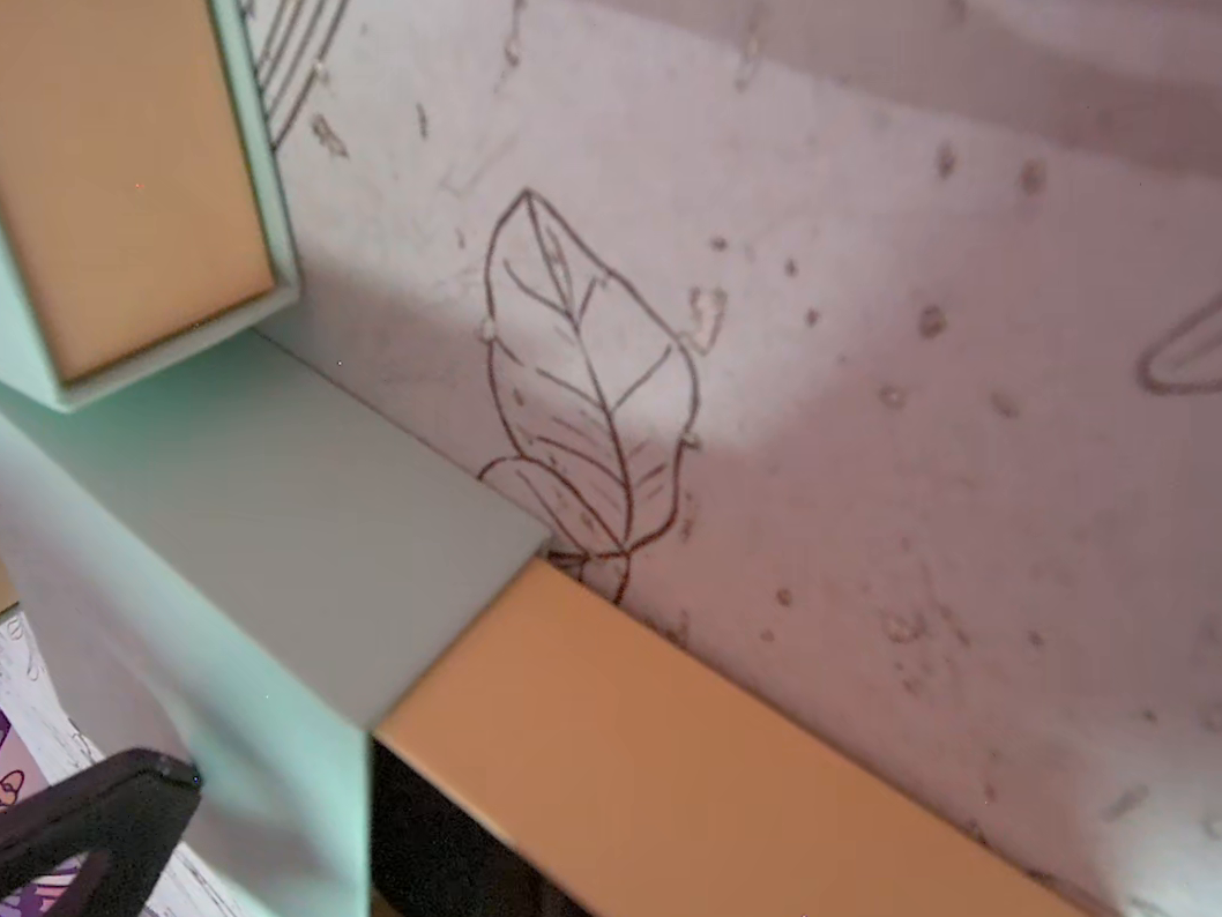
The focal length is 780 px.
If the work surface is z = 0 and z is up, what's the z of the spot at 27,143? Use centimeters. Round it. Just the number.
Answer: 3
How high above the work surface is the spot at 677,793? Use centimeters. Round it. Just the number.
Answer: 2
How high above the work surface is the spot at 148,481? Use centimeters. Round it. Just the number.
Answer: 3
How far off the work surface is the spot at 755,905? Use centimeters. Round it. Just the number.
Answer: 2
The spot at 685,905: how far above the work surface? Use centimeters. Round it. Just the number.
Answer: 3
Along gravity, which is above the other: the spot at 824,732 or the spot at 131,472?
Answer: spot at 131,472
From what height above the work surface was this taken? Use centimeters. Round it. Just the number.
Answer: 7
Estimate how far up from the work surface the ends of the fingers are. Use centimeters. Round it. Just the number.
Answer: 2
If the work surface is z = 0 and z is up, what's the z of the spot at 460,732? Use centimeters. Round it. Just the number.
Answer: 3
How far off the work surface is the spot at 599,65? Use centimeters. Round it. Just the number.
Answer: 0
